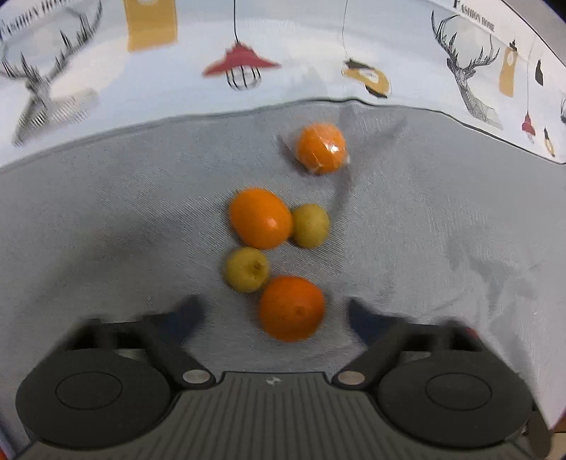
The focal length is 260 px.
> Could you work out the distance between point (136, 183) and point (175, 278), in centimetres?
7.8 centimetres
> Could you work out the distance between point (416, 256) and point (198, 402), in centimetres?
18.3 centimetres
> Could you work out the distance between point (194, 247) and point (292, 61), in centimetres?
21.3 centimetres
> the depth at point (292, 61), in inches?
9.1 inches
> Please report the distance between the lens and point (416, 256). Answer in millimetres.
181 millimetres
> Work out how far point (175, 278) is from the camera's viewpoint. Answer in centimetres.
15.2 centimetres
